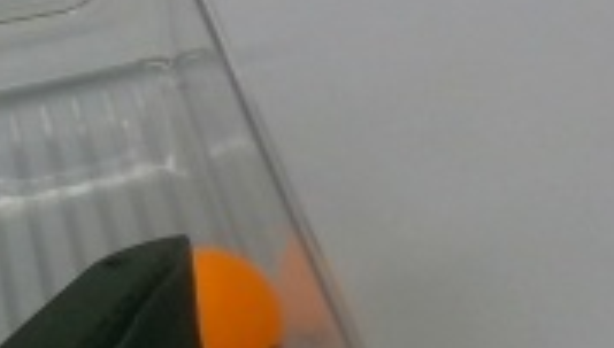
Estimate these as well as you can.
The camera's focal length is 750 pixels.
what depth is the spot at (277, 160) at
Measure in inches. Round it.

9 in.

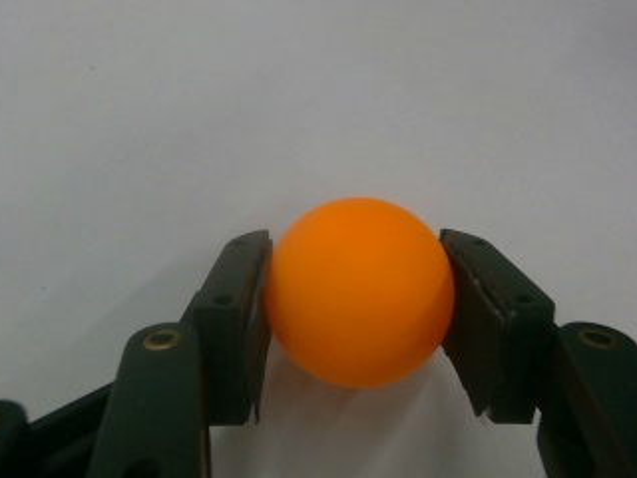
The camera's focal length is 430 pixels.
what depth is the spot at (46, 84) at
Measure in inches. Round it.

6 in.

